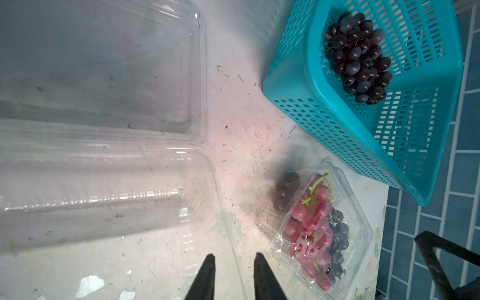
The empty container near <103, 182> lies to the gripper's left.
The fingertips would draw even with the empty container near <103, 182> after a forward move of 65 mm.
